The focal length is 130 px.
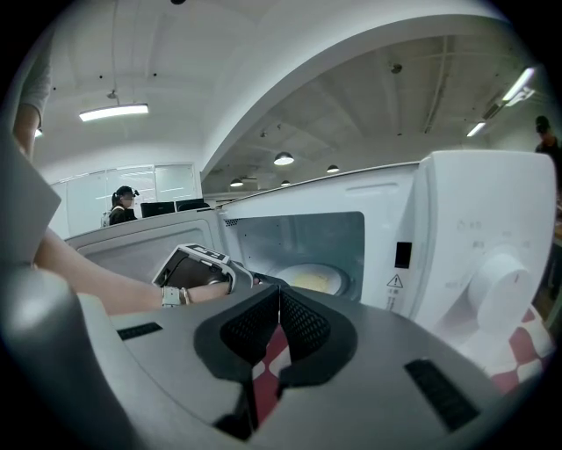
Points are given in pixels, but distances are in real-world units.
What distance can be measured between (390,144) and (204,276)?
6019mm

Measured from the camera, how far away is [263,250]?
0.404 metres

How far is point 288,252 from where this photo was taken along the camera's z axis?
0.466 m

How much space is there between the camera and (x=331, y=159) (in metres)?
5.255

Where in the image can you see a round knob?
(496, 281)

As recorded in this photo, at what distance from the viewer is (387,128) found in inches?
120.90

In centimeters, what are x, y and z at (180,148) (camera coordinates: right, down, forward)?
(-241.5, -177.3, 244.4)

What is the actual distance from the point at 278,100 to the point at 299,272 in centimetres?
164.9

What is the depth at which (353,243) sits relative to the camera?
1.154 ft

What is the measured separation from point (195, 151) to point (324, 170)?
5.027 meters

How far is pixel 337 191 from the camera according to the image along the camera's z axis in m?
0.111

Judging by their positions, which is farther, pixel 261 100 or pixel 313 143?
pixel 313 143

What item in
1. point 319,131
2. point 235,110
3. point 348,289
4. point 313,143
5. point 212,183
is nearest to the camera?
point 348,289

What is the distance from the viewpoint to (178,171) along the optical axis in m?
2.523

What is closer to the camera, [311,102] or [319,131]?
[311,102]

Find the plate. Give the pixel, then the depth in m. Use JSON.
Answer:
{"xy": [309, 279], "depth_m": 0.281}

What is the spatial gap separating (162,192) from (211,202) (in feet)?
9.694

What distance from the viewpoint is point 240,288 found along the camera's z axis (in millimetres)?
136

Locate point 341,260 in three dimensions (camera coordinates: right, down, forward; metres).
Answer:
(0.181, 0.113, 0.379)
